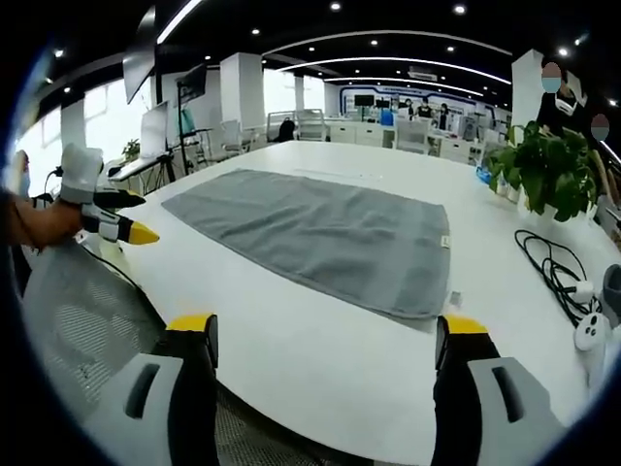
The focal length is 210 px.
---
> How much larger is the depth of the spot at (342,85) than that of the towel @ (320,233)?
around 558.9 cm
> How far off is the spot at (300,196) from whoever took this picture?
around 47.7 cm
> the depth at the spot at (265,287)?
around 24.6 cm
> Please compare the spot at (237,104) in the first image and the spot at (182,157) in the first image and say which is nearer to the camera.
the spot at (182,157) in the first image
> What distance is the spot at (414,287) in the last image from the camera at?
around 23.6 cm
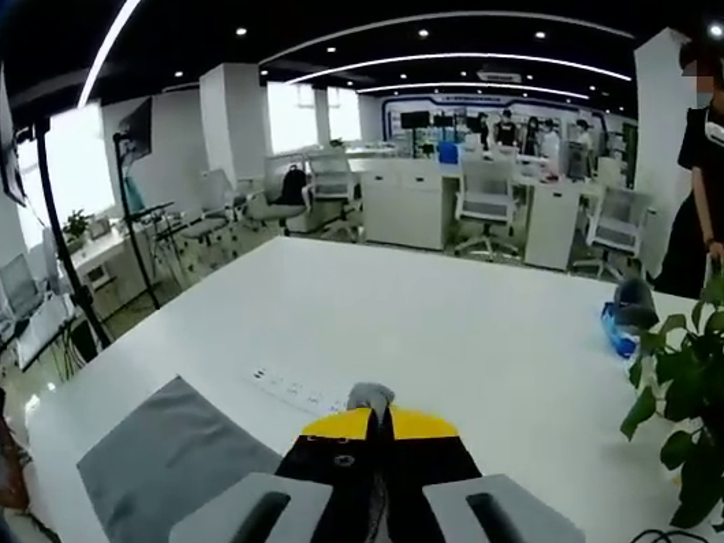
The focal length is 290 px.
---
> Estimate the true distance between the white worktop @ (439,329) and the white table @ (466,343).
around 6.7 cm
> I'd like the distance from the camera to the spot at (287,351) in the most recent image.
around 54.9 cm
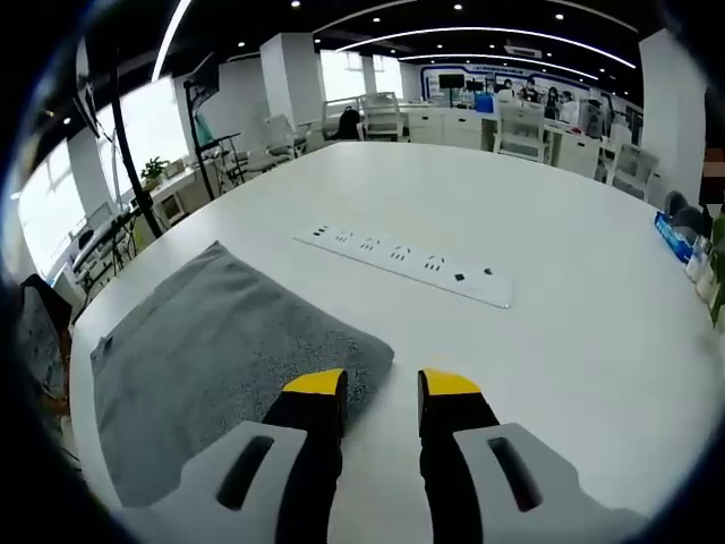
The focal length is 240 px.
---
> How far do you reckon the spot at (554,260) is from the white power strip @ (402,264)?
around 19.3 cm
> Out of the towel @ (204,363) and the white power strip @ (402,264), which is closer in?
the towel
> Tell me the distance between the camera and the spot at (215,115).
around 292.6 cm
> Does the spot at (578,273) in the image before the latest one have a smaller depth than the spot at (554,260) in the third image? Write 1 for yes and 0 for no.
0
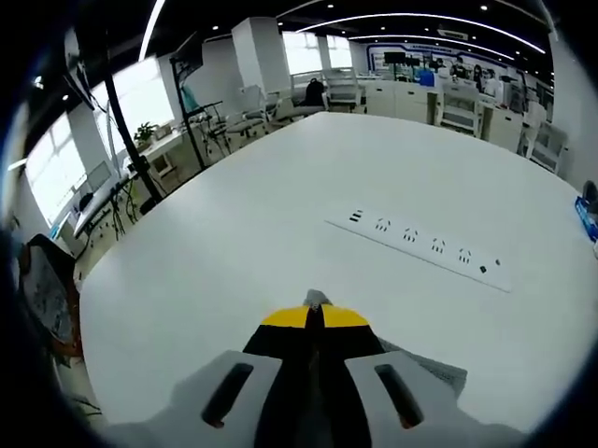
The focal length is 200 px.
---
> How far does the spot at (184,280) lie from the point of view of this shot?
around 24.3 cm
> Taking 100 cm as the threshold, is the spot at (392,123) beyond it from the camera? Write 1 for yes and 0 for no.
0
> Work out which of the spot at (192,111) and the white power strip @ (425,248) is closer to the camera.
the white power strip @ (425,248)
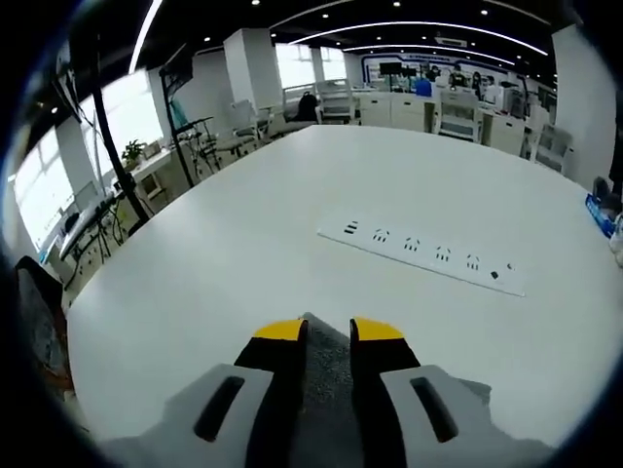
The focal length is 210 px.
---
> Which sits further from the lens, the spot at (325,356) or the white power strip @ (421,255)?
the white power strip @ (421,255)
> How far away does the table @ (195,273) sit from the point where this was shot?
around 25.1 cm
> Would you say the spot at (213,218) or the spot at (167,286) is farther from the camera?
the spot at (213,218)
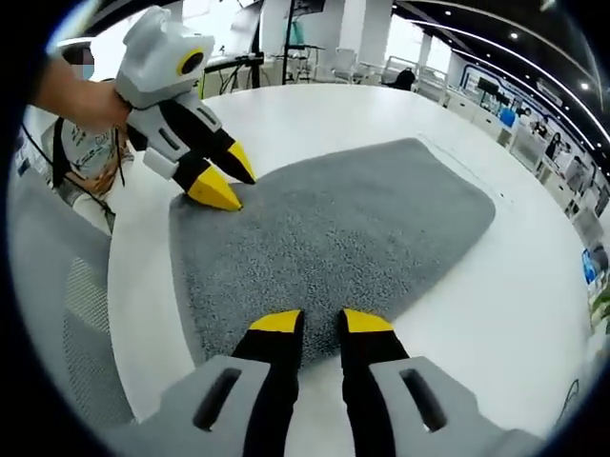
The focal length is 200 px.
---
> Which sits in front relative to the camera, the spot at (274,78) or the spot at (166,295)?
the spot at (166,295)
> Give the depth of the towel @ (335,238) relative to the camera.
around 16.1 cm
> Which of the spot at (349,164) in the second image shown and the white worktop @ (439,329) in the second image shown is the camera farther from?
the spot at (349,164) in the second image shown
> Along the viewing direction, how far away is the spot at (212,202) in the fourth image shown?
around 39.0 cm
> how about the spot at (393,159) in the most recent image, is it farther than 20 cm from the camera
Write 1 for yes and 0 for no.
1
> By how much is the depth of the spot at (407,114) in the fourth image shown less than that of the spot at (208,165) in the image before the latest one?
75.9 cm
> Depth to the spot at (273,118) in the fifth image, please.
around 270.1 cm
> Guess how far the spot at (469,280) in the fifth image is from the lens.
around 18.5 cm
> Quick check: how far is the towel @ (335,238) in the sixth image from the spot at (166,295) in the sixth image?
around 15.1 cm
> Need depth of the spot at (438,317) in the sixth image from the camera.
around 13.1 cm
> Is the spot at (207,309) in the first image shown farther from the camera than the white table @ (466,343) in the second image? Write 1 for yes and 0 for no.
0
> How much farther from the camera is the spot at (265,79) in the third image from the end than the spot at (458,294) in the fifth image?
300.7 cm
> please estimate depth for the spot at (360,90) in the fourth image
around 207.7 cm
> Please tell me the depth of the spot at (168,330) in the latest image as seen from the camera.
around 10.7 cm
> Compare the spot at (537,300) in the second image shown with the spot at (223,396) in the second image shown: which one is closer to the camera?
the spot at (223,396) in the second image shown
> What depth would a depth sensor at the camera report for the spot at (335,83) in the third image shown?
around 426.5 cm
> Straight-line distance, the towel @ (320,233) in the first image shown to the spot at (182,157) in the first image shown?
around 200.8 cm
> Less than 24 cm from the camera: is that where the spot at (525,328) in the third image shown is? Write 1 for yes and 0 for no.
1
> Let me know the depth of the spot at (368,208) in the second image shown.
around 277.8 cm
